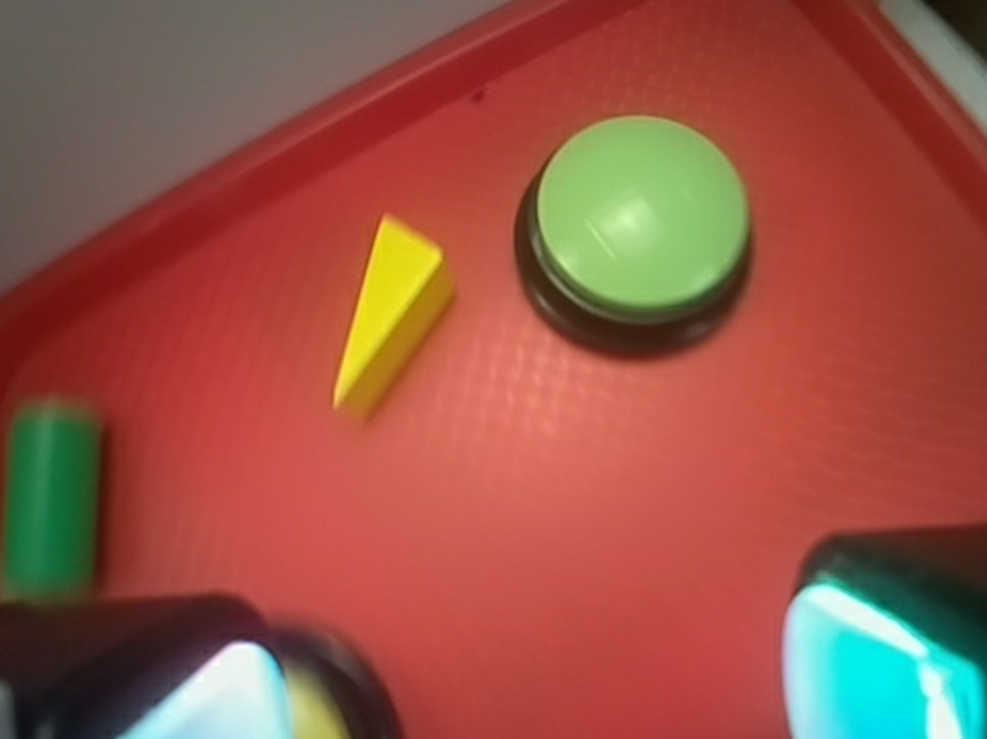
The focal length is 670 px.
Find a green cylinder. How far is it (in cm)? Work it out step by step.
Position in the image: (49, 495)
Opposite edges: (5, 499), (98, 503)
Size in pixels = sqrt((98 - 5)^2 + (503 - 499)^2) = 93 px
Physical size ≈ 2.9 cm
Distance from the camera = focal length * physical size / size in pixels = 670 * 2.9 / 93 = 20.9 cm
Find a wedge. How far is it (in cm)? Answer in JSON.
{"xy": [389, 314], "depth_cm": 22.5}
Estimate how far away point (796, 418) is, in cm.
24.2
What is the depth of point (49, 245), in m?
0.24
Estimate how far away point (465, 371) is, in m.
0.25
